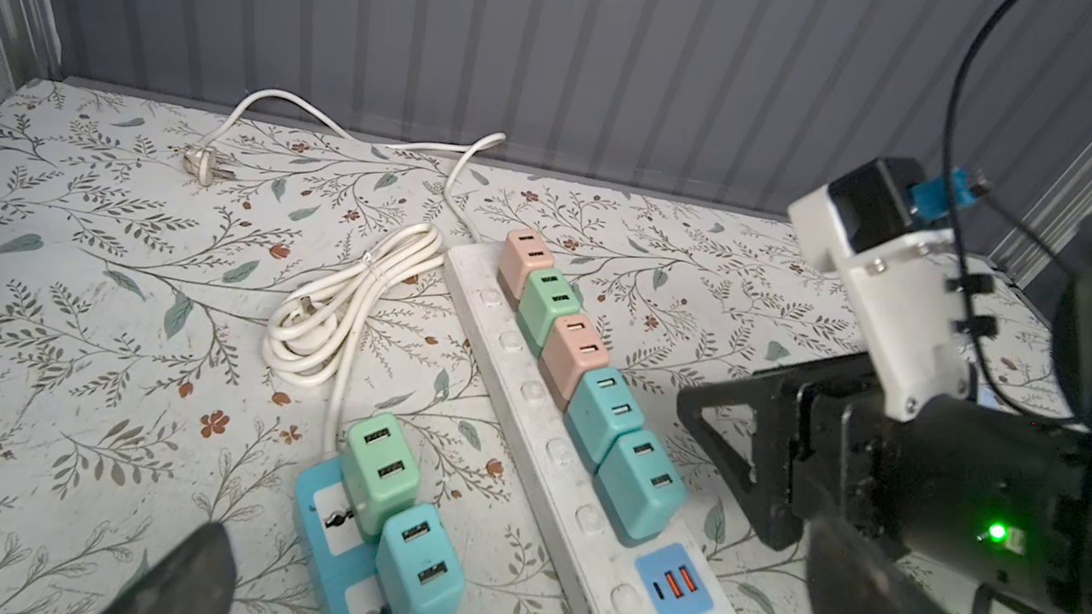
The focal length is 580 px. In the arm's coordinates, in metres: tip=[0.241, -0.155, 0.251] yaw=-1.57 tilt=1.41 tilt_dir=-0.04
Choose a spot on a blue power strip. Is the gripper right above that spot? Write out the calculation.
Blue power strip: at (331, 586)
Spot straight below the gripper: below the picture
Error right in the picture ~ -0.038 m
Error up in the picture ~ 0.083 m
Picture right, in the arm's axes = (cos(yaw), sin(yaw)) = (cos(-1.57), sin(-1.57)) = (0.001, -1.000)
Picture up, in the arm's axes = (-sin(yaw), cos(yaw)) = (1.000, 0.001)
Move = error right * picture right + error up * picture up = -0.038 * (0.001, -1.000) + 0.083 * (1.000, 0.001) = (0.083, 0.038) m
Target = tip + move = (0.241, -0.155) + (0.083, 0.038) = (0.324, -0.117) m
Distance to move = sqrt(0.083**2 + 0.038**2) = 0.091 m
Lined up (within 0.02 m)? 0.091 >= 0.02, so no
